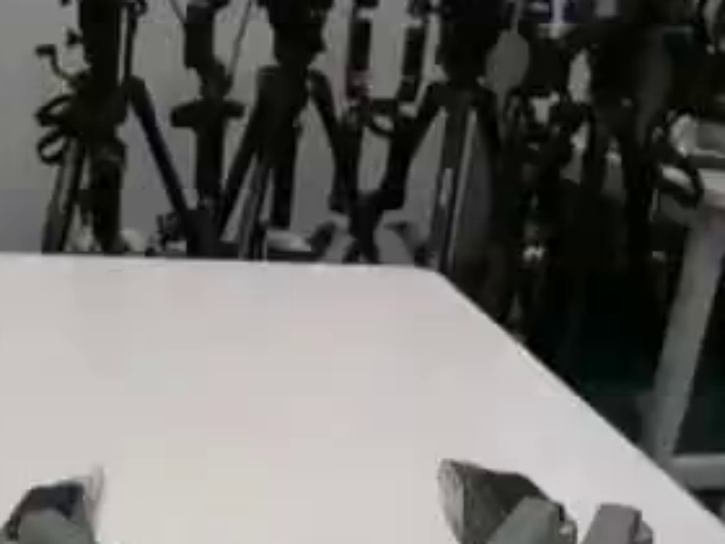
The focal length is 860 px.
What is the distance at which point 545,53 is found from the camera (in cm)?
123.3

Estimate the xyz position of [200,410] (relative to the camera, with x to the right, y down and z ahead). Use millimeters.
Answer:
(-83, 71, 430)

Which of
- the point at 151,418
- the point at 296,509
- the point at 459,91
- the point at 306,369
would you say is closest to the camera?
the point at 296,509

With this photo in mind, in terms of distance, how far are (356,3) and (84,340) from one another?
36.92 inches

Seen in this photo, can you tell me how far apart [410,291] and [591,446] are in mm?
241

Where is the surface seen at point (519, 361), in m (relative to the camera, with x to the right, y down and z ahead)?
(0.096, 0.056, 0.551)

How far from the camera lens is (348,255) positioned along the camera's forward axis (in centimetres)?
136.7

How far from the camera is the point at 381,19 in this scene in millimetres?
1696

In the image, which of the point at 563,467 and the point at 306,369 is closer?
the point at 563,467

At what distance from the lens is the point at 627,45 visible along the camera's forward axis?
4.488 ft

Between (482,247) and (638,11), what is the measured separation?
16.35 inches

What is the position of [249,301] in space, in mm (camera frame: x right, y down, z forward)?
(-81, 21, 599)

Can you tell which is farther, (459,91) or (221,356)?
(459,91)

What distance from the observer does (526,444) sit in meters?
0.443

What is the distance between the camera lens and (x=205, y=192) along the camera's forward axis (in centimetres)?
119.2

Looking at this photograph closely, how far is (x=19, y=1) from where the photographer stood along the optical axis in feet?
4.728

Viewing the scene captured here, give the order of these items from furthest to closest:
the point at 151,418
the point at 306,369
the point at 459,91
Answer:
1. the point at 459,91
2. the point at 306,369
3. the point at 151,418

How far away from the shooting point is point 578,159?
1.369 m

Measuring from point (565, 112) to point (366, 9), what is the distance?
34.2 centimetres

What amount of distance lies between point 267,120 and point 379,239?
320 mm

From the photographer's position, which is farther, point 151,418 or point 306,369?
point 306,369

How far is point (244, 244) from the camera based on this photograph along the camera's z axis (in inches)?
48.16

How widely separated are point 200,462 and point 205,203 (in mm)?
846
